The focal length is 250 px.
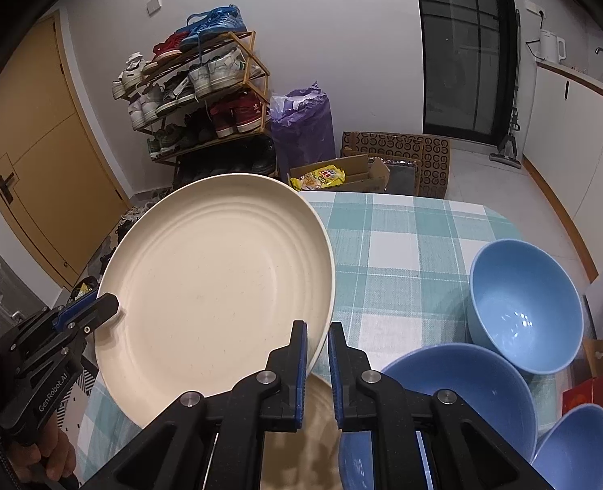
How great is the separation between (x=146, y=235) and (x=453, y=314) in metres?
0.355

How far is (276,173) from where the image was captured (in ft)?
3.442

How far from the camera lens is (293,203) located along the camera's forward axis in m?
0.166

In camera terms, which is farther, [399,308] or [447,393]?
[399,308]

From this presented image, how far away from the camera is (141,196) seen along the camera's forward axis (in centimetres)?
178.5

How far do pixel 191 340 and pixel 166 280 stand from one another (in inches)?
2.17

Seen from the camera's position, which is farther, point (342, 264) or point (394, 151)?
point (394, 151)

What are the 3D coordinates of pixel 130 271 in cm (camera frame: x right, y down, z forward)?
(-15.1, 2.0, 18.1)

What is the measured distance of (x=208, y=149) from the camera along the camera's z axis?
1.181 meters

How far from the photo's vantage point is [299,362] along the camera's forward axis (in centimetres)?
8.4

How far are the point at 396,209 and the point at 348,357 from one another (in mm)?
388

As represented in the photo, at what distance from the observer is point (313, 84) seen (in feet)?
2.862

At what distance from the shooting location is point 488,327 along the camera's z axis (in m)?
0.235

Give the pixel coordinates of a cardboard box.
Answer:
(344, 175)

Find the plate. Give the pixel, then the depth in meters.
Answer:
(219, 284), 0.167 meters

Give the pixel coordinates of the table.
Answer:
[397, 248]

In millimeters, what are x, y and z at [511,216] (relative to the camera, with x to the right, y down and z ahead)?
(1090, -184, 944)

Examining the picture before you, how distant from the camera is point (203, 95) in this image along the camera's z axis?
2.576ft

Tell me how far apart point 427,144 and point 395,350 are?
997mm

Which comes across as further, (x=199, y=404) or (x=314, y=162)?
(x=314, y=162)
